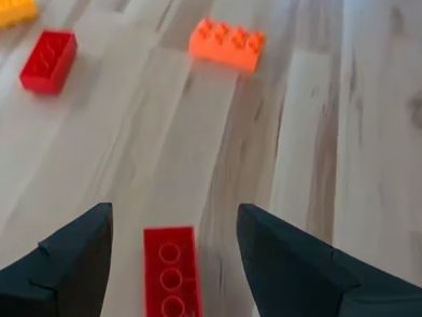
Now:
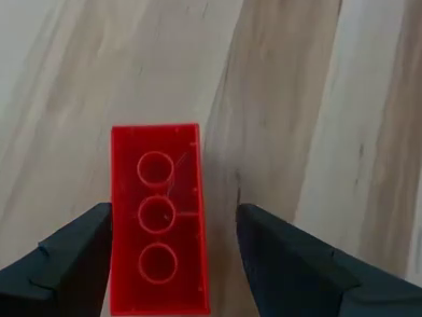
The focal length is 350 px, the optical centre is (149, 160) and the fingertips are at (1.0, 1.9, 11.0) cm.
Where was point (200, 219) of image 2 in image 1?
[197, 282]
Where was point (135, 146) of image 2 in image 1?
[157, 240]
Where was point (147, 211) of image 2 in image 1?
[165, 277]
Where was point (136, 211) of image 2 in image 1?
[158, 277]
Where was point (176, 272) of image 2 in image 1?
[183, 313]
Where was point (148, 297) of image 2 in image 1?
out of view
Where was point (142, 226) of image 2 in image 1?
[163, 286]
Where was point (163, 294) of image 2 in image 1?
out of view
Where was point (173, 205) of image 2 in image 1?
[180, 273]
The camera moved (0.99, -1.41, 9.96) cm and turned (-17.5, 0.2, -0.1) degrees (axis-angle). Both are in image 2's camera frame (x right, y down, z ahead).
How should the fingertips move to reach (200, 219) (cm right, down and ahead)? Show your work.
Match in image 1: (197, 282)
Lens distortion: small
Without the rotation = (197, 282) rotated by (17.5, -0.2, 0.1) degrees = (193, 171)
Shift in y = 171 - 219 = -48 px
Pixels from centre = 171 - 160 = 11 px
Depth = (focal length * move down - pixels from centre * move ahead) / shift = (350 * (-1.41) - 11 * 9.96) / (-48) = (-493.5 - 109.56) / (-48) = -603.06 / (-48) = 12.6 cm
Right of the camera = (x - centre x) * depth / focal length = (200 - 149) * 12.6 / 350 = 1.8 cm
Down from the camera = (y - centre y) * depth / focal length = (219 - 160) * 12.6 / 350 = 2.1 cm
Offset = (right, down, depth) - fingertips = (1.8, 2.1, 12.6) - (1.0, 1.9, 11.0) = (0.8, 0.2, 1.6) cm
Between the fingers? maybe
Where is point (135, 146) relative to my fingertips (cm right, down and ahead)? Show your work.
Match in image 1: (157, 240)
Lens distortion: small
Without the rotation = (157, 240) rotated by (17.5, -0.2, 0.1) degrees = (156, 132)
Shift in x = 156 - 135 = 21 px
Pixels from centre = 156 - 149 = 7 px
Depth = (focal length * move right - pixels from centre * move ahead) / shift = (350 * 0.99 - 7 * 9.96) / 21 = (346.5 - 69.72) / 21 = 276.78 / 21 = 13.2 cm
Right of the camera = (x - centre x) * depth / focal length = (135 - 149) * 13.2 / 350 = -0.5 cm
Down from the camera = (y - centre y) * depth / focal length = (146 - 160) * 13.2 / 350 = -0.5 cm
Offset = (right, down, depth) - fingertips = (-0.5, -0.5, 13.2) - (1.0, 1.9, 11.0) = (-1.5, -2.4, 2.2) cm
Between the fingers? no
